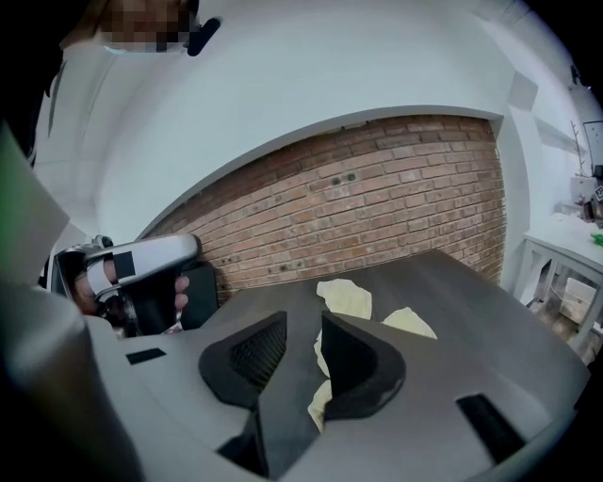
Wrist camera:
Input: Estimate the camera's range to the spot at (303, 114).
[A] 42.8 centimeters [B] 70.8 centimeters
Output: A
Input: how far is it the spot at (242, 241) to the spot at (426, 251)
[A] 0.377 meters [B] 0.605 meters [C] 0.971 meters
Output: C
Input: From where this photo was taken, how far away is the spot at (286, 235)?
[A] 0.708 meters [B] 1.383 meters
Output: A
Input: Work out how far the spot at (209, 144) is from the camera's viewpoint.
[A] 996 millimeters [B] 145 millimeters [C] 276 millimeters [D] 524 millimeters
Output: D
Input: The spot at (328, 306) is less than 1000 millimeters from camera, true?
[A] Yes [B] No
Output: A
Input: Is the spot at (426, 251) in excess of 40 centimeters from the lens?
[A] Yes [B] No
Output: A
